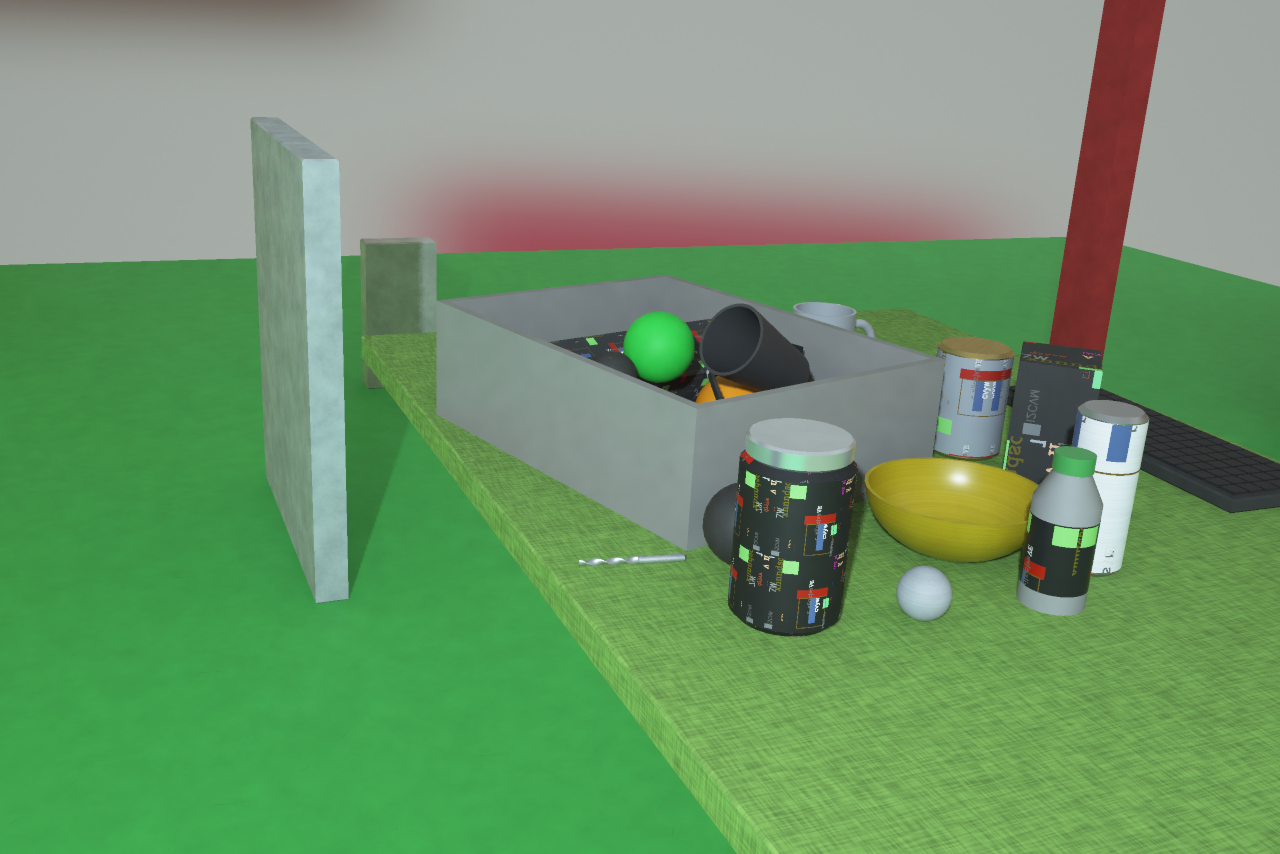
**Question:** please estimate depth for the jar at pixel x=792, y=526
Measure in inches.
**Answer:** Around 33.8 inches

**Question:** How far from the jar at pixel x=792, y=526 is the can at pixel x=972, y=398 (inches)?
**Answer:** Around 17.7 inches

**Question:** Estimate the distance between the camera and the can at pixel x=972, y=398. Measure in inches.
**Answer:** Around 48.8 inches

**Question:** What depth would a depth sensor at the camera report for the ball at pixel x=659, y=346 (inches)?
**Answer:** Around 45.5 inches

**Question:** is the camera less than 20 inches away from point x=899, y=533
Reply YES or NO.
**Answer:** NO

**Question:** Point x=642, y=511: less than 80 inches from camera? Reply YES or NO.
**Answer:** YES

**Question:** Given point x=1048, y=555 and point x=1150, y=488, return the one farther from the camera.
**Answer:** Point x=1150, y=488

